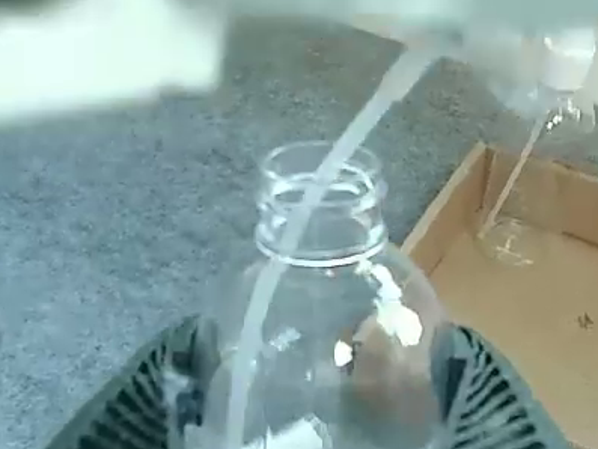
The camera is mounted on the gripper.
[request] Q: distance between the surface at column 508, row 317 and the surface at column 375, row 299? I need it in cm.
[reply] 23.2
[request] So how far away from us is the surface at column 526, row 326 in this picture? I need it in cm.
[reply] 31.6
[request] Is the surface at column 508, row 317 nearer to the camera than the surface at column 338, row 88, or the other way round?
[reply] surface at column 508, row 317
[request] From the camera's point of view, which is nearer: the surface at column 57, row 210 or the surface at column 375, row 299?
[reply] surface at column 375, row 299
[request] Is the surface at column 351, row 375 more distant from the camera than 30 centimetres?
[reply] no
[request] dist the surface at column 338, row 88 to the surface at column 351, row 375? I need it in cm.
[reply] 38.9
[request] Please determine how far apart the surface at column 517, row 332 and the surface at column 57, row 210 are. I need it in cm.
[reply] 25.3
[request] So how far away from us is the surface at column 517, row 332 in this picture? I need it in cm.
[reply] 31.4
